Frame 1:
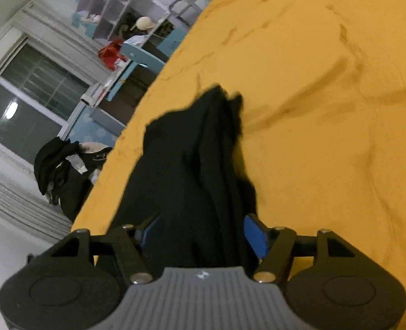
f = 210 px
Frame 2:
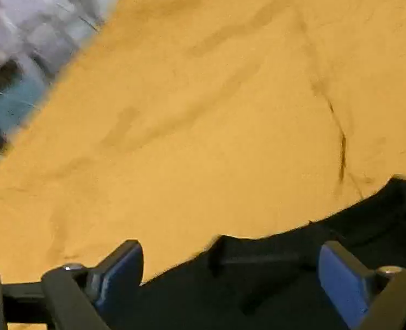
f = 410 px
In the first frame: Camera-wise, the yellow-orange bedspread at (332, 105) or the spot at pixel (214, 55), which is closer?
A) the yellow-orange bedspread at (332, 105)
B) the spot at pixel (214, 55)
A)

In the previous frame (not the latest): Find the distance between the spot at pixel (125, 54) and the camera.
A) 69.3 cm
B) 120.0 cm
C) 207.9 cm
B)

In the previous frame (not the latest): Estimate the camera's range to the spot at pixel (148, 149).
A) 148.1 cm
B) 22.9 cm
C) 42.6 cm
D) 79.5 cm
C)

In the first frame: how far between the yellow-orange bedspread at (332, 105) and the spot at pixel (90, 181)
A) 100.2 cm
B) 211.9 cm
B)

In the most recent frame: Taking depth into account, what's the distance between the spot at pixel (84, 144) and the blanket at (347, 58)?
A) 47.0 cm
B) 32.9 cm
A)

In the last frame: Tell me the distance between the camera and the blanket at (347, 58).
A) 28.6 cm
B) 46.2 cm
B)

